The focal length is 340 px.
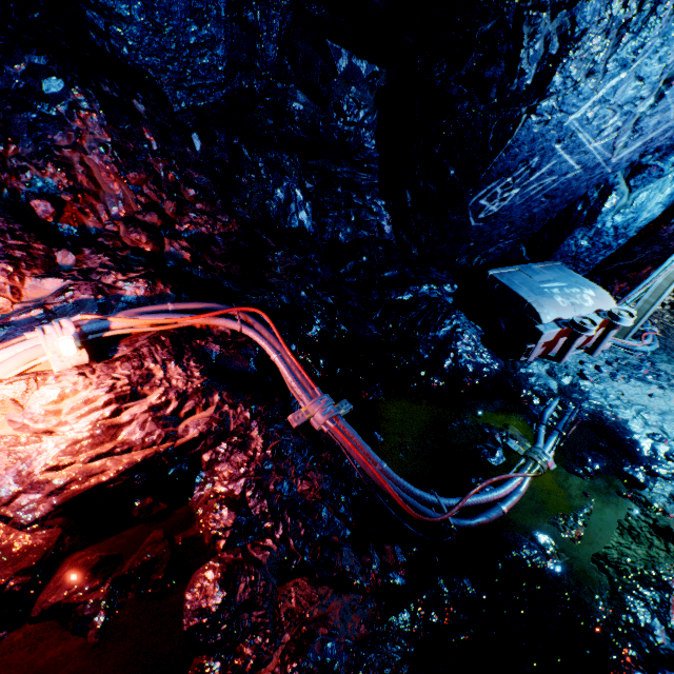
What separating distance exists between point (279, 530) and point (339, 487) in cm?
49

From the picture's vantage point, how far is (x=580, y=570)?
219 centimetres

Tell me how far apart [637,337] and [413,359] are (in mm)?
4010

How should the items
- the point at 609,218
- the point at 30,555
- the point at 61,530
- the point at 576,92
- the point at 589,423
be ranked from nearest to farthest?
the point at 30,555, the point at 61,530, the point at 576,92, the point at 589,423, the point at 609,218

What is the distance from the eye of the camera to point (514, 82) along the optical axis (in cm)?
292

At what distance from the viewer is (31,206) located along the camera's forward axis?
267 cm

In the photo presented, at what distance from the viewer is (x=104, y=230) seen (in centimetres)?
314

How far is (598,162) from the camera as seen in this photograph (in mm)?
3900

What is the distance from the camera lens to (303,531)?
2064 millimetres

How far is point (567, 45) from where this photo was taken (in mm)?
2670

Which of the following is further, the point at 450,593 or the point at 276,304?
the point at 276,304

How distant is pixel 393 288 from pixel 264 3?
292 cm

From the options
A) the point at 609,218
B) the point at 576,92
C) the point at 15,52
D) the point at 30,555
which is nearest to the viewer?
the point at 30,555

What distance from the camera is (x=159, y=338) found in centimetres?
260

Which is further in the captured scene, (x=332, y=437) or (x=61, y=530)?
(x=332, y=437)

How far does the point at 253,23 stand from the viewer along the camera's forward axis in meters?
2.73

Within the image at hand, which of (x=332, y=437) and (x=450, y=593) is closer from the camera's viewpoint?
(x=450, y=593)

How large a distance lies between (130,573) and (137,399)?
1004 millimetres

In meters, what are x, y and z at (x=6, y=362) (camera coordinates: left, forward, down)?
(2.02, 2.06, 0.16)

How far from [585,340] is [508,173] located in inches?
94.4

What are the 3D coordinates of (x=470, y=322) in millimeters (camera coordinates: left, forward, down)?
(-1682, 4254, -179)

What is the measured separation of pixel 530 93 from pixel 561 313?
2.38 meters

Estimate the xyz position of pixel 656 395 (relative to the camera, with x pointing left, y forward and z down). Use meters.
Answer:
(-3.69, 3.89, 0.68)
